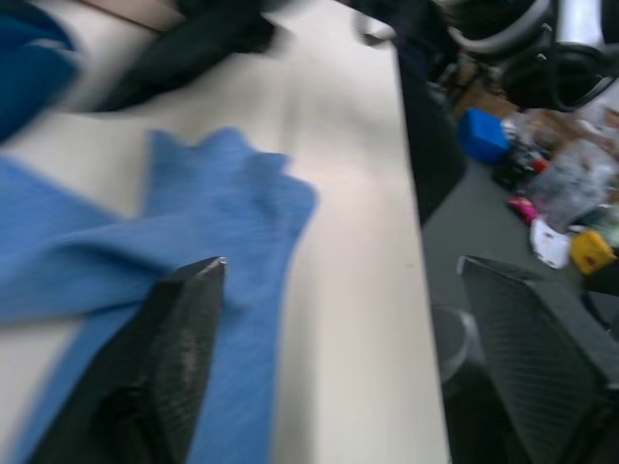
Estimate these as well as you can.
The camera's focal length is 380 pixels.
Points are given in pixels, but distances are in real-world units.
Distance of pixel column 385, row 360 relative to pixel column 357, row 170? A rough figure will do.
Roughly 15 centimeters.
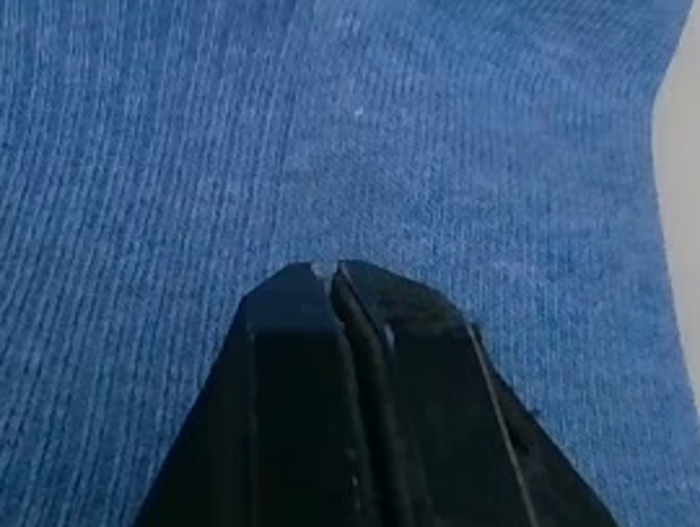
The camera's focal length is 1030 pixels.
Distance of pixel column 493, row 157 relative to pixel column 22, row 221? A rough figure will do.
Roughly 5 centimeters.
